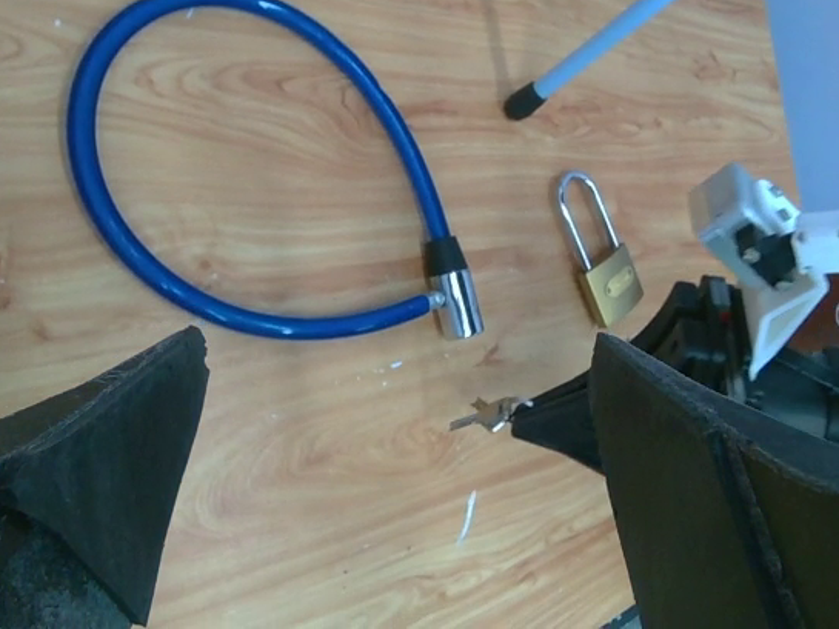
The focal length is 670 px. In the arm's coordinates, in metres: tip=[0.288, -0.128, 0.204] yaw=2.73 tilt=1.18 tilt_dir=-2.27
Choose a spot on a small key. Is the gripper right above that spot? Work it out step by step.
Small key: at (496, 412)
Going straight down, the gripper lands at: (152, 371)
Offset right in the picture ≈ 0.190 m
Offset up in the picture ≈ -0.018 m
Picture right, in the arm's axes = (cos(yaw), sin(yaw)) = (cos(2.73), sin(2.73)) = (-0.916, 0.400)
Picture up, in the arm's axes = (-sin(yaw), cos(yaw)) = (-0.400, -0.916)
Move = offset right × picture right + offset up × picture up = 0.190 × (-0.916, 0.400) + (-0.018) × (-0.400, -0.916) = (-0.167, 0.092) m
Target = tip + move = (0.288, -0.128) + (-0.167, 0.092) = (0.121, -0.036) m
Distance to move = √((-0.167)² + 0.092²) = 0.191 m
Lined up (within 0.02 m)? 0.191 ≥ 0.02, so no
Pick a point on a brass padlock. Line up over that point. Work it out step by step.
Brass padlock: at (608, 282)
Going straight down, the gripper lands at: (152, 371)
Offset right in the picture ≈ 0.318 m
Offset up in the picture ≈ 0.077 m
Picture right, in the arm's axes = (cos(yaw), sin(yaw)) = (cos(2.73), sin(2.73)) = (-0.916, 0.400)
Picture up, in the arm's axes = (-sin(yaw), cos(yaw)) = (-0.400, -0.916)
Move = offset right × picture right + offset up × picture up = 0.318 × (-0.916, 0.400) + 0.077 × (-0.400, -0.916) = (-0.322, 0.057) m
Target = tip + move = (0.288, -0.128) + (-0.322, 0.057) = (-0.034, -0.071) m
Distance to move = √((-0.322)² + 0.057²) = 0.327 m
Lined up to begin with (within 0.02 m)? 0.327 ≥ 0.02, so no
